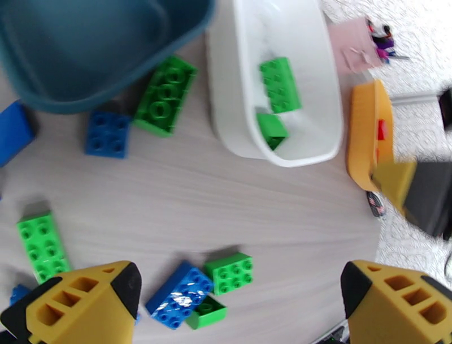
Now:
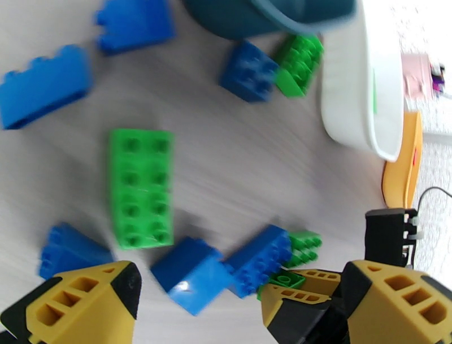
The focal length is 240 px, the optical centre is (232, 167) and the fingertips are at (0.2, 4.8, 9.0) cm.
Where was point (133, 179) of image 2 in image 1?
[36, 256]
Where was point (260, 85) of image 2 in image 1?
[114, 146]
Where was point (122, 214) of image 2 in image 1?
[41, 278]
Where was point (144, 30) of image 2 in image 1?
[12, 141]
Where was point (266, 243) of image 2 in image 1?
[178, 281]
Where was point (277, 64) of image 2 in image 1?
[130, 117]
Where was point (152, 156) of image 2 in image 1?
[42, 237]
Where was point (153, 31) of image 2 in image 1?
[17, 139]
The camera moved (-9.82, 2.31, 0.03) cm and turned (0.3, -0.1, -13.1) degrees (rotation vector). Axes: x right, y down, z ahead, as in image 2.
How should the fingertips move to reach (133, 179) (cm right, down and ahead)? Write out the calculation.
In image 1: (36, 256)
Lens distortion: too large to triangulate
Estimated depth ≈ 11.0 cm
Right of the camera ≈ -4.9 cm
Down from the camera ≈ 0.6 cm
From the fingertips = (right, down, depth) - fingertips = (-4.9, 0.6, 11.0) - (0.2, 4.8, 9.0) = (-5.1, -4.2, 2.0) cm
Would the fingertips close on that exact spot? no
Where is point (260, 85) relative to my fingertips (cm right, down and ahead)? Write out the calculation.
In image 1: (114, 146)
Lens distortion: too large to triangulate
Estimated depth ≈ 15.5 cm
Right of the camera ≈ 1.9 cm
Down from the camera ≈ -5.6 cm
From the fingertips = (right, down, depth) - fingertips = (1.9, -5.6, 15.5) - (0.2, 4.8, 9.0) = (1.7, -10.4, 6.5) cm
Would the fingertips close on that exact spot? no
